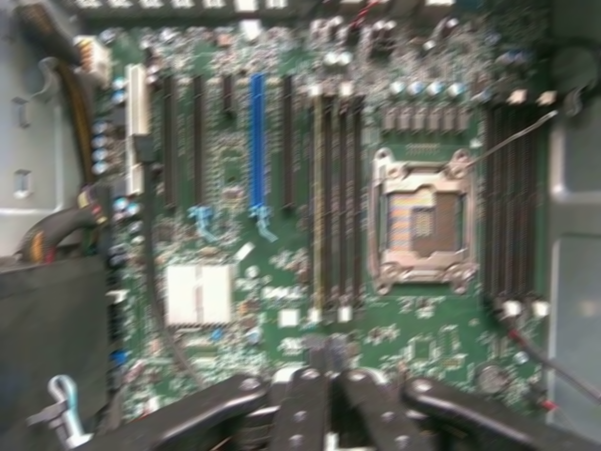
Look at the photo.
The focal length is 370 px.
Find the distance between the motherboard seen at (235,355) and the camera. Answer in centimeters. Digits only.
27.0
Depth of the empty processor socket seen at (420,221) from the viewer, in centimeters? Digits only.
26.6
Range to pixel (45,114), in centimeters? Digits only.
22.4
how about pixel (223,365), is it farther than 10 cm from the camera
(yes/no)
Yes.
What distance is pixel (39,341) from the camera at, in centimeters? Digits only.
17.7
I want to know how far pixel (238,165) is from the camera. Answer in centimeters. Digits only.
26.6
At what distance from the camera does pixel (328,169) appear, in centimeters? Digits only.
26.5
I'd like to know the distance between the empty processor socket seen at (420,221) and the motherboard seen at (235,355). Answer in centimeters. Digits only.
16.6
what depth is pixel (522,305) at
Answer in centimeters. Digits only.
25.6
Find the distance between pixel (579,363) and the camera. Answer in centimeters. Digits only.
24.4
